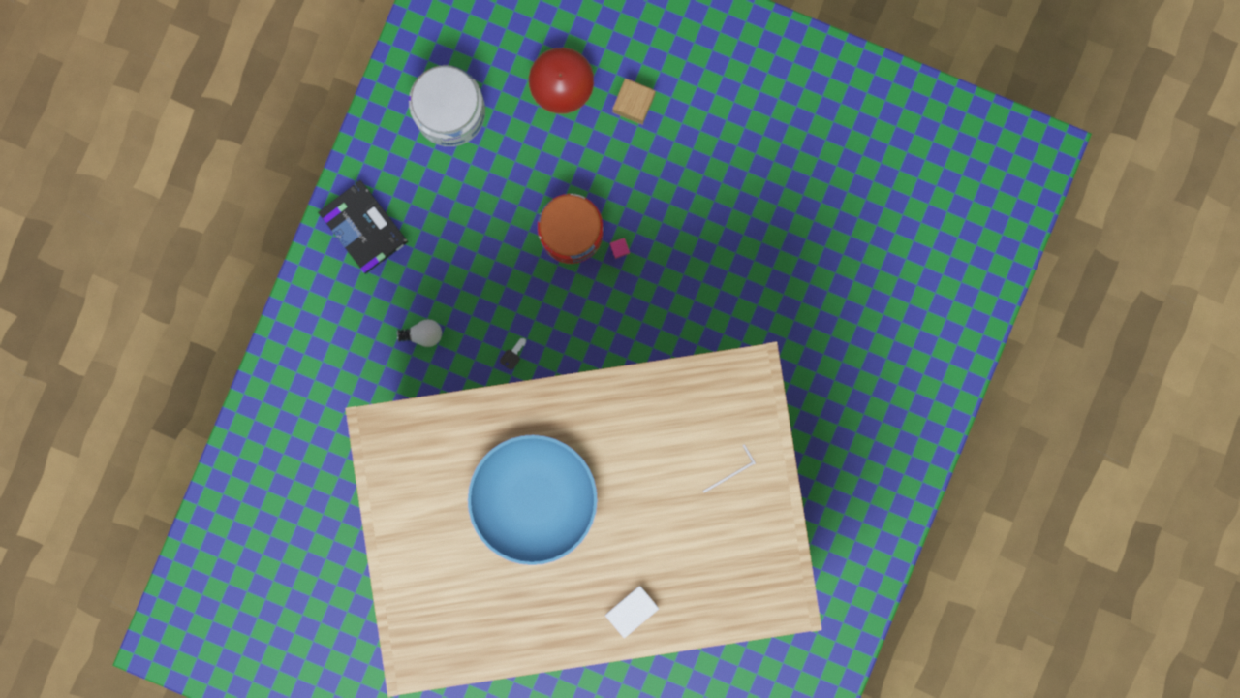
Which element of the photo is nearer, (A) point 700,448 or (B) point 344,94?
(A) point 700,448

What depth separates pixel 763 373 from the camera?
253.2 centimetres

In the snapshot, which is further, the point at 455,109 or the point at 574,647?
the point at 455,109

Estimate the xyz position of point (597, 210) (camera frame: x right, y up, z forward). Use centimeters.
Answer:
(-2.7, 16.5, 303.2)

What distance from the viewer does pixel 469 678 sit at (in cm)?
251.7

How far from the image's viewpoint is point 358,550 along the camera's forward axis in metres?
3.087

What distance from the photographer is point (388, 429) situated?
252.9 cm

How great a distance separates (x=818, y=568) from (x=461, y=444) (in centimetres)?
70.7

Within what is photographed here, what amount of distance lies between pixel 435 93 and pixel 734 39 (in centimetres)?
38.4

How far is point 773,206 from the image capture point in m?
3.108

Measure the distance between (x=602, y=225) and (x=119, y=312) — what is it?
1.163m

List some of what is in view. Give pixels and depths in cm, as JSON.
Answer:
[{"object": "bowl", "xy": [532, 500], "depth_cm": 252.2}, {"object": "jar", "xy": [447, 106], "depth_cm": 300.8}]

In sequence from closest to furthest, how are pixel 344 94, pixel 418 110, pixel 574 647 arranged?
pixel 574 647, pixel 418 110, pixel 344 94

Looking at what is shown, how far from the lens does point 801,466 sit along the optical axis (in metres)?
3.093

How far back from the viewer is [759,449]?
8.295 feet

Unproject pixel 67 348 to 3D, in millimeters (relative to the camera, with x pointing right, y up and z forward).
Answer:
(-851, 1, 3913)

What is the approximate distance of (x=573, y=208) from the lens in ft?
9.887

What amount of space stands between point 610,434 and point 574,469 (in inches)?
2.08
